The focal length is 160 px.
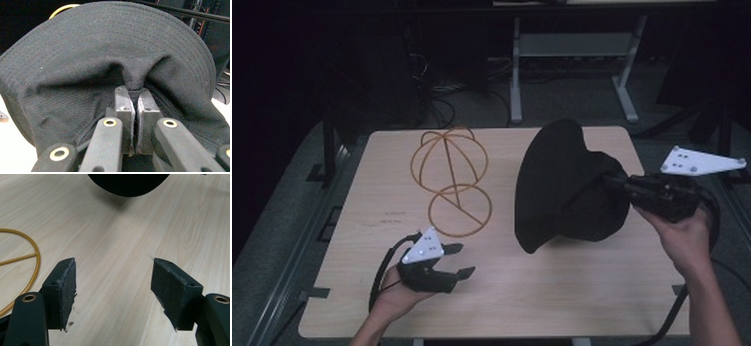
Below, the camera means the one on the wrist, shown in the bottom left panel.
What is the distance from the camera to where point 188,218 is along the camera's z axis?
287 mm

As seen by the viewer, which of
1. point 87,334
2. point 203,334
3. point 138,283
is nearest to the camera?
point 203,334

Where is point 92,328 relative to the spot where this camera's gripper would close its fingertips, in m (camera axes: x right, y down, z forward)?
(-0.023, 0.064, 0.044)

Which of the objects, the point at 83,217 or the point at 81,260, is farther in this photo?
the point at 83,217

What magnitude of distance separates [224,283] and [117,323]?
0.14 m

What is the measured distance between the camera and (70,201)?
296 mm

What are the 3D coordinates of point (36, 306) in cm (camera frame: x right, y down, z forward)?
(-3.2, 1.9, 6.0)

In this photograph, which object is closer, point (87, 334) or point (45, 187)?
point (87, 334)

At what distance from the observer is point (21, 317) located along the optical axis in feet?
0.18

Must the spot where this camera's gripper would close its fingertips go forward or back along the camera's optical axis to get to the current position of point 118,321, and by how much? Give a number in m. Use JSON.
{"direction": "forward", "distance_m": 0.050}

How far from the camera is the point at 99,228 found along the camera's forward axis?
25.3 centimetres

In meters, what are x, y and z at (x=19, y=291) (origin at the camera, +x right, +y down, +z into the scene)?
(-0.113, 0.037, 0.173)

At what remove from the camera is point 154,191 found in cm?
34.0

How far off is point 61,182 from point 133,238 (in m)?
0.23

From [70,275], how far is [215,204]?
344mm

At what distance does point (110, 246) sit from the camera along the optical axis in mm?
230

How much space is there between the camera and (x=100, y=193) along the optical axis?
32.1 centimetres

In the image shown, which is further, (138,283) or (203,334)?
(138,283)

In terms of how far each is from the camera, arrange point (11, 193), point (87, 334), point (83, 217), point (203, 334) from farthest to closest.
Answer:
1. point (11, 193)
2. point (83, 217)
3. point (87, 334)
4. point (203, 334)

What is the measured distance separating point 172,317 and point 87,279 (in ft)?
0.41

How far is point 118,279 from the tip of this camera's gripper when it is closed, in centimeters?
8.5

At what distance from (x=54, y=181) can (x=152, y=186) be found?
242mm

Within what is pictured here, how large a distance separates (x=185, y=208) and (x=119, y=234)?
0.15 metres

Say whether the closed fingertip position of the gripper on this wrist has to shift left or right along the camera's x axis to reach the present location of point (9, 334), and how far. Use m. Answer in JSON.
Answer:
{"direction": "left", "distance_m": 0.033}

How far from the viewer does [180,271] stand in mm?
87

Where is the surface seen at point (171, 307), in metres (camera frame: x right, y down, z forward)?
(0.030, 0.025, 0.085)

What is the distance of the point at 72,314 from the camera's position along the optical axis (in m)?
0.16
